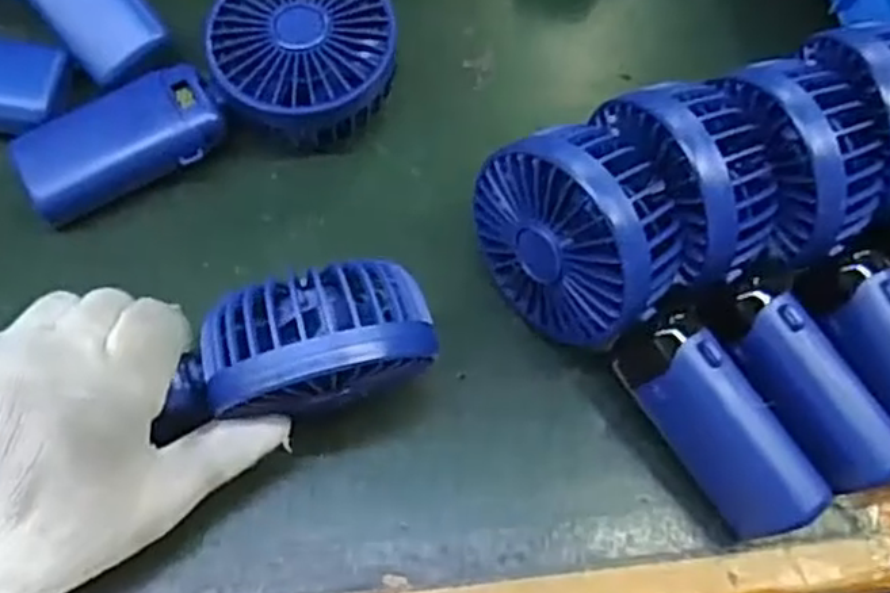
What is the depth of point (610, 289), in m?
0.357
